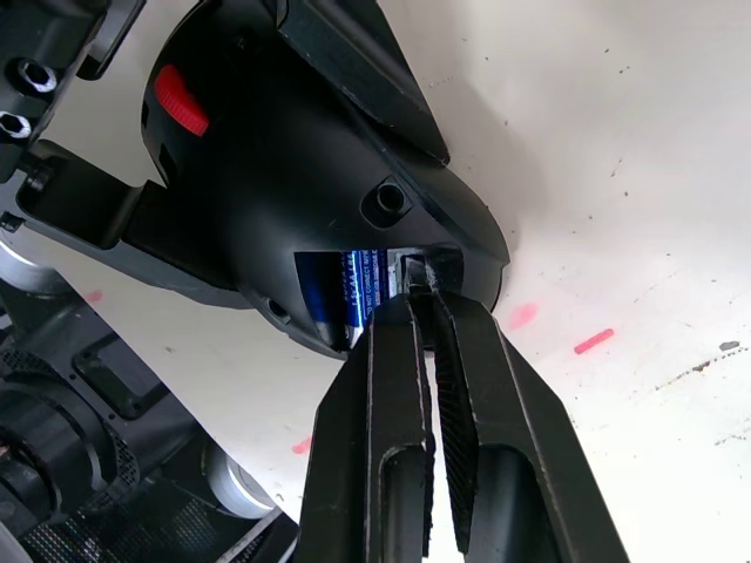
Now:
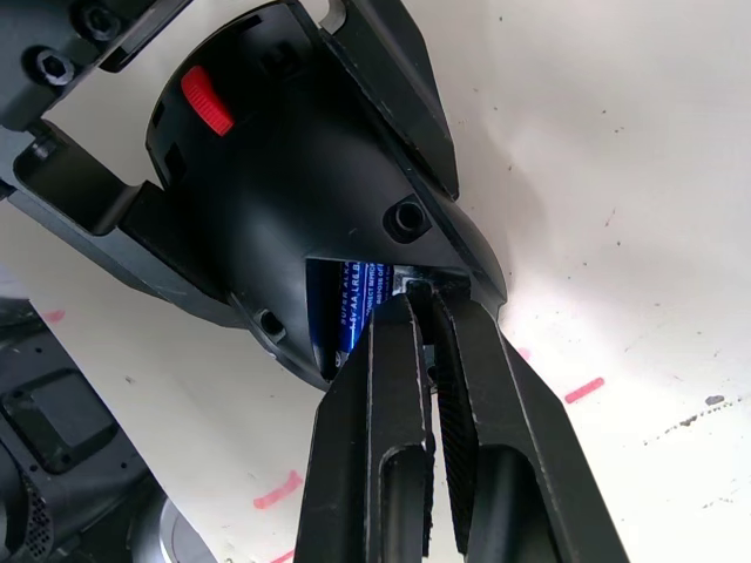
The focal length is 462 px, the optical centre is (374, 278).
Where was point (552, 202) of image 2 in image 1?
[551, 156]
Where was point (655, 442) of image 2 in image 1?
[667, 387]
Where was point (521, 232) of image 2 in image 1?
[521, 190]
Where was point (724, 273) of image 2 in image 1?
[742, 218]
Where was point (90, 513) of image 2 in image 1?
[166, 449]
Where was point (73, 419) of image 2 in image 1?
[137, 371]
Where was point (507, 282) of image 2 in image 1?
[509, 241]
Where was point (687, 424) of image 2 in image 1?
[699, 369]
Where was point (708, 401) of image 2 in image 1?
[722, 347]
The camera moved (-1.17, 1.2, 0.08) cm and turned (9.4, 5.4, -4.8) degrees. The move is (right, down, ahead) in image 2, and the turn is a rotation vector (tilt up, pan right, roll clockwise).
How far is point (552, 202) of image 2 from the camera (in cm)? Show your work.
Same point in image 1: (551, 156)
Lens distortion: small
Without the rotation = (551, 156) rotated by (-9.4, -5.4, 4.8) degrees = (505, 249)
Parallax in x = 505 − 552 = -47 px
Pixels from centre = 505 − 374 = 131 px
Depth = (focal length × move right − pixels from centre × move ahead) ÷ parallax = (462 × (-1.17) − 131 × 0.08) ÷ (-47) = (-540.54 − 10.48) ÷ (-47) = -551.02 ÷ (-47) = 11.7 cm
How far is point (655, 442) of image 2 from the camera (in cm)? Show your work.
Same point in image 1: (667, 387)
Lens distortion: small
Without the rotation = (667, 387) rotated by (-9.4, -5.4, 4.8) degrees = (611, 486)
Parallax in x = 611 − 655 = -44 px
Pixels from centre = 611 − 374 = 237 px
Depth = (focal length × move right − pixels from centre × move ahead) ÷ parallax = (462 × (-1.17) − 237 × 0.08) ÷ (-44) = (-540.54 − 18.96) ÷ (-44) = -559.5 ÷ (-44) = 12.7 cm
